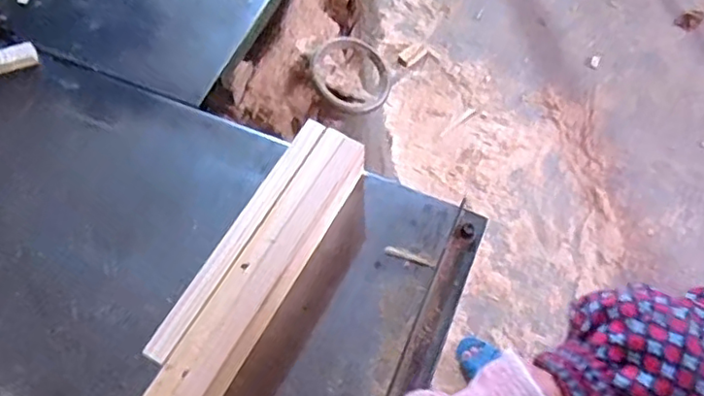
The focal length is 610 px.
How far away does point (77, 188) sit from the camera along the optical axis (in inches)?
22.04

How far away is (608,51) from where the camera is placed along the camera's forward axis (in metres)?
1.543

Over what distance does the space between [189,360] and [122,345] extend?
0.083m

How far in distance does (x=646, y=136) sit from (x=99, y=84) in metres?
1.261

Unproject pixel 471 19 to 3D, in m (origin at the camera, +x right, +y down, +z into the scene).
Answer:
(0.316, -0.471, 1.598)

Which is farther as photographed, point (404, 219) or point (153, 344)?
point (404, 219)

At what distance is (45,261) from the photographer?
0.526 m

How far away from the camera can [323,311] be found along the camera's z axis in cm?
50.8

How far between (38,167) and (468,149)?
1046mm

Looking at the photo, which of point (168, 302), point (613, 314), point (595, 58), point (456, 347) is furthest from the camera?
point (595, 58)

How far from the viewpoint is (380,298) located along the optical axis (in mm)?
512

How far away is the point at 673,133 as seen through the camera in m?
1.446

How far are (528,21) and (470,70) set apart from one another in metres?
0.234

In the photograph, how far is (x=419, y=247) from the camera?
531 mm

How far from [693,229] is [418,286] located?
1093 mm

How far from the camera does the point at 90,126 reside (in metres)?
0.593

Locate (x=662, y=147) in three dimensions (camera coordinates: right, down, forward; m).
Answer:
(0.741, -0.121, 1.431)

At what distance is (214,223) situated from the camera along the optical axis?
1.801 feet

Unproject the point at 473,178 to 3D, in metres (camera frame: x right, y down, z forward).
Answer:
(0.285, -0.047, 1.424)

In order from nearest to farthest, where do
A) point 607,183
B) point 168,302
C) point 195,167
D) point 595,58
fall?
point 168,302, point 195,167, point 607,183, point 595,58

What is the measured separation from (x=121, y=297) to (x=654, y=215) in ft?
4.016

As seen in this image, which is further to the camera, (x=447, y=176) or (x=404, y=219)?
(x=447, y=176)

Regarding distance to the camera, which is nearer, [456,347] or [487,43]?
[456,347]
